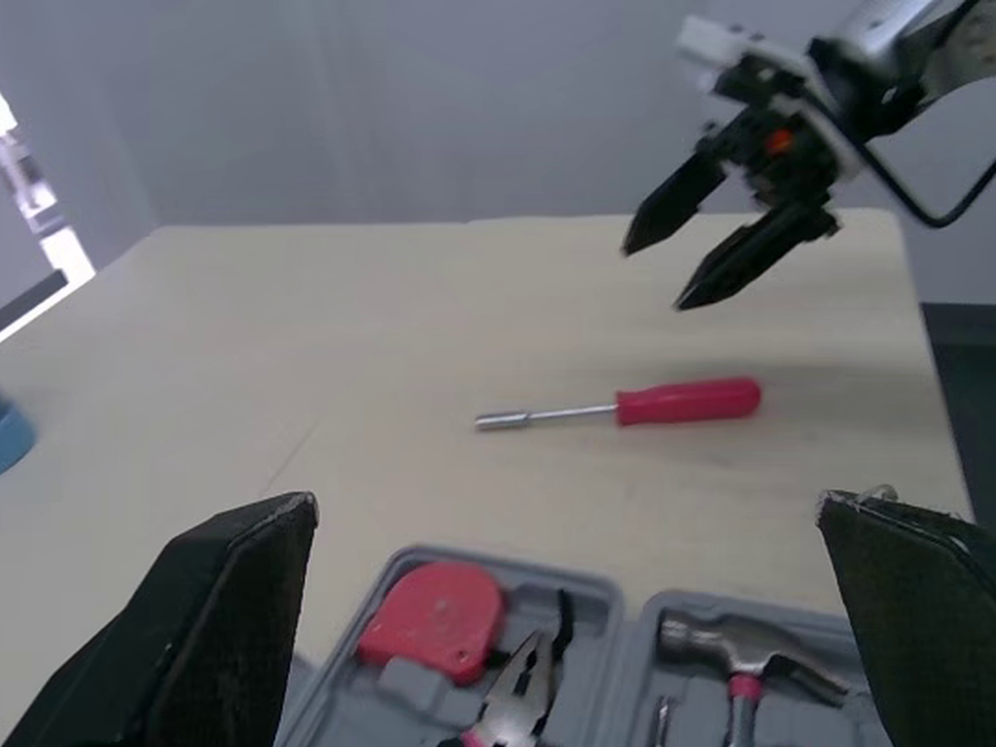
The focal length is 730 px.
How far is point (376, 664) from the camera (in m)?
0.321
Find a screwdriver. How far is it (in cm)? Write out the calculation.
Pixel: (716, 398)
Edge pixels: (475, 425), (760, 394)
Apparent size = √((760 - 475)² + (425 - 394)²) = 287 px
Actual size ≈ 17.0 cm
Distance from the camera = focal length × actual size / apparent size = 730 × 17.0 / 287 = 43.2 cm
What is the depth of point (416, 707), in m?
0.300
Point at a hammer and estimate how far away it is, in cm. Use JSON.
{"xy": [749, 648], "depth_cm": 29.3}
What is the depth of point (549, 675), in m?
0.301
